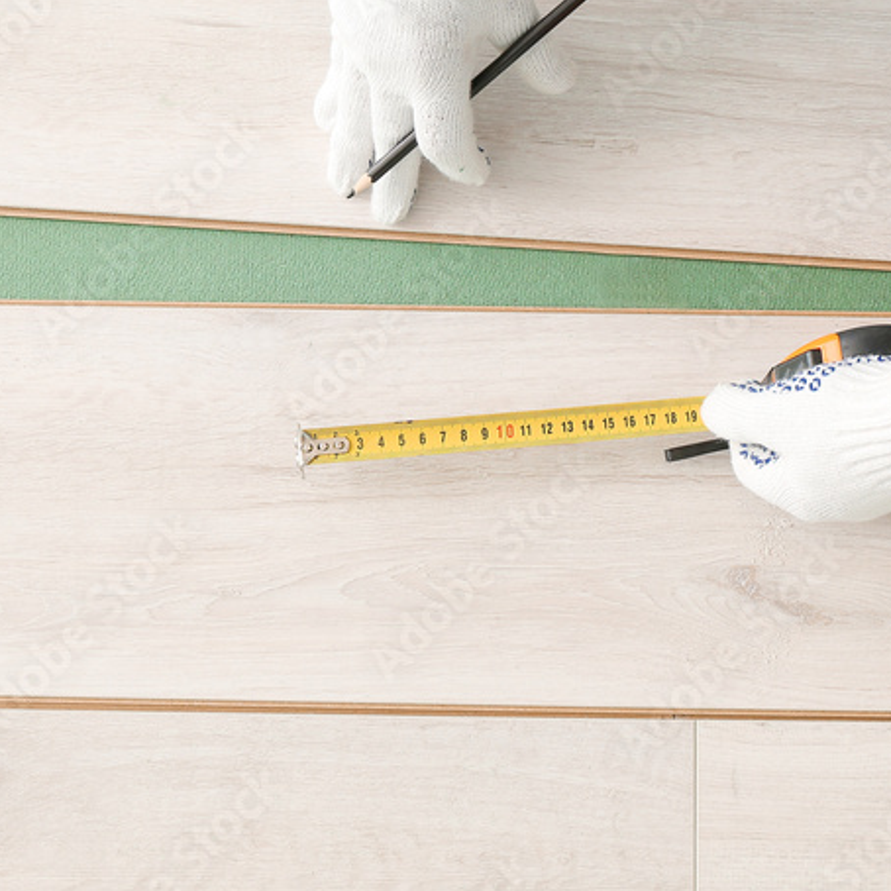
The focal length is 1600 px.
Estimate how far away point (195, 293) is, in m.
0.78
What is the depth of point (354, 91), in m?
0.76
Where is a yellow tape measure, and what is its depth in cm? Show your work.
Location: (505, 432)
Edges: (301, 448), (701, 417)
Apparent size = √((701 - 301)² + (448 - 417)²) = 401 px
Physical size ≈ 18.9 cm
Depth = focal length × physical size / apparent size = 1600 × 18.9 / 401 = 75.4 cm
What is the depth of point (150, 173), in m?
0.79
